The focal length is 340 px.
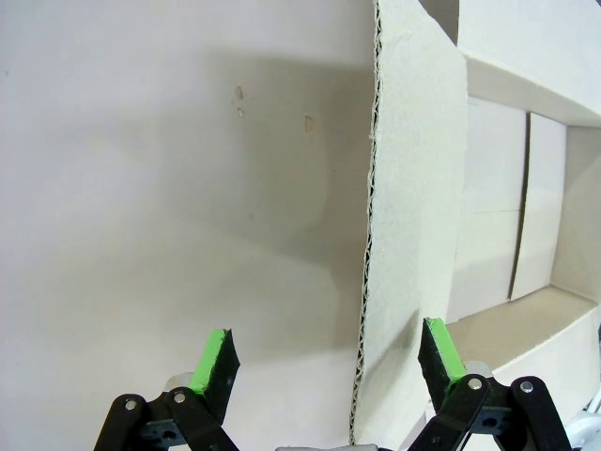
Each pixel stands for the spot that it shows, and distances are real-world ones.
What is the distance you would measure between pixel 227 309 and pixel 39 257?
160mm

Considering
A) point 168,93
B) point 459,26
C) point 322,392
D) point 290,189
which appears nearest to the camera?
point 459,26

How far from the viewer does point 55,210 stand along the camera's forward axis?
20.1 cm

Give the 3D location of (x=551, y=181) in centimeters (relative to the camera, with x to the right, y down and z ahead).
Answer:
(33.7, -8.4, 37.9)

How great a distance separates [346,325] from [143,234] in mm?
199

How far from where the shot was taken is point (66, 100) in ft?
0.607

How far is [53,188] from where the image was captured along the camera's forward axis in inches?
7.74

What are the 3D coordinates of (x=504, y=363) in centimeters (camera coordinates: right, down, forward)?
(19.2, 11.7, 27.7)

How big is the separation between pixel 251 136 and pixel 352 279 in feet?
0.504

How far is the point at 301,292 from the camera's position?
0.953 feet

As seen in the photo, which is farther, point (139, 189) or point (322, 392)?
point (322, 392)

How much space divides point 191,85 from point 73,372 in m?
0.255

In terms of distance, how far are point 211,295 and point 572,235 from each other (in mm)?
487

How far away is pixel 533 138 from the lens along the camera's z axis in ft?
1.128

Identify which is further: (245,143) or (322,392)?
(322,392)

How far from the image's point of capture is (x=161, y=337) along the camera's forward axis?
0.253 meters

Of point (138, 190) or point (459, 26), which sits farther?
point (138, 190)

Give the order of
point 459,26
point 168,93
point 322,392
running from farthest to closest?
point 322,392, point 168,93, point 459,26

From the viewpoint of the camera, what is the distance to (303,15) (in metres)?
0.231

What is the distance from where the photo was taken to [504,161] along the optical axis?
13.22 inches

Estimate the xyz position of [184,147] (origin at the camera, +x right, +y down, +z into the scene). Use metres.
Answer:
(-0.088, -0.069, 0.227)

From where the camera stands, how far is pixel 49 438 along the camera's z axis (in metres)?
0.229

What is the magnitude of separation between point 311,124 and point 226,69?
0.259ft
